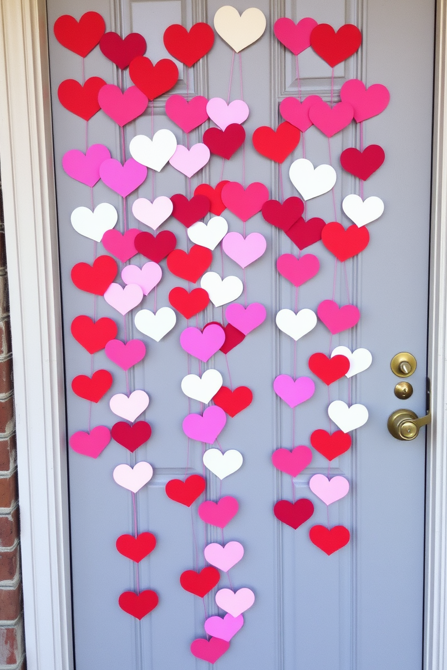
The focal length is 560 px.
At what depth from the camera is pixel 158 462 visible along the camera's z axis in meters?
1.54

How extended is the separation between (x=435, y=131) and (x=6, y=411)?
1281 millimetres

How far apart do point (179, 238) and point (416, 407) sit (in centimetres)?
78

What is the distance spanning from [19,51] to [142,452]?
1.06 metres

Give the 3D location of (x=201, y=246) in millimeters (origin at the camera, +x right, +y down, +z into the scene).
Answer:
(-56, -228, 1439)

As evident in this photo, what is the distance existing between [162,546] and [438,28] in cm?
151

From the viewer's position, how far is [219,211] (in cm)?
143

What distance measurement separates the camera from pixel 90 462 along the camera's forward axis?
1544mm

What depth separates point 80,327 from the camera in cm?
148

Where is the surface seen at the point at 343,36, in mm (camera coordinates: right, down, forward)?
(292, -729, 1357)

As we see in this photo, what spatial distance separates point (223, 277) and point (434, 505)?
31.9 inches

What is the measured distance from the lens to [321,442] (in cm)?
150

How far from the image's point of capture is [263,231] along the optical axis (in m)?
1.44

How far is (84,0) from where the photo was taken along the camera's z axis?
138 cm

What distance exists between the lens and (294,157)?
142 centimetres

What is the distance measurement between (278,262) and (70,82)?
27.2 inches

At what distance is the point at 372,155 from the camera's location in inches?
54.7

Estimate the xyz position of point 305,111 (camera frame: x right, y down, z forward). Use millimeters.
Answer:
(204, -559, 1389)
